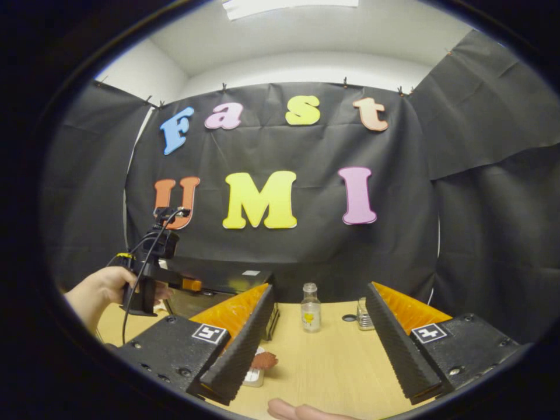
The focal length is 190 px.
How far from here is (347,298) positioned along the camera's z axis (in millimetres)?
737

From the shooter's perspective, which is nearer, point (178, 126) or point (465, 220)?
point (465, 220)

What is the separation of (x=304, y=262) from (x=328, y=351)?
48.0 centimetres

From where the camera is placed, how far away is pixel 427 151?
0.722 m

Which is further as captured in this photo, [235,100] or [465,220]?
[235,100]

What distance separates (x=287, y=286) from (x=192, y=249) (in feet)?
1.728

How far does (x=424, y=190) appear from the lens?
724mm

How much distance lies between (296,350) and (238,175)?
854mm

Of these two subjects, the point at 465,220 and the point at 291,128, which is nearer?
the point at 465,220

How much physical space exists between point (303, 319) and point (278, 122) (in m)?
1.018

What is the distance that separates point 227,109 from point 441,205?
4.345ft

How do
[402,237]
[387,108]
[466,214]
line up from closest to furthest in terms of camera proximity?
[466,214]
[402,237]
[387,108]

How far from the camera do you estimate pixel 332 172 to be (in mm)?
837

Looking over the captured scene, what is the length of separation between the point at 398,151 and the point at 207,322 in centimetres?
104.5

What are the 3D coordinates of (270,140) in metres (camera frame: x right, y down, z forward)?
(-0.063, -0.405, 0.907)

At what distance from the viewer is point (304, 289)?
1.595ft

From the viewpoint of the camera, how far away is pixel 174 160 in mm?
919

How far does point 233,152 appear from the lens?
92.3cm

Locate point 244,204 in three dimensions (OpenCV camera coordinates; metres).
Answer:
(-0.172, -0.030, 0.881)

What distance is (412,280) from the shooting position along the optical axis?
2.224ft

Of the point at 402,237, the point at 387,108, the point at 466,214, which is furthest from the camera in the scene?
the point at 387,108

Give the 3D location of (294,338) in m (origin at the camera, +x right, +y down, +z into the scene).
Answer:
(0.018, 0.430, 0.433)

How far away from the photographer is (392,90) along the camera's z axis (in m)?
0.899
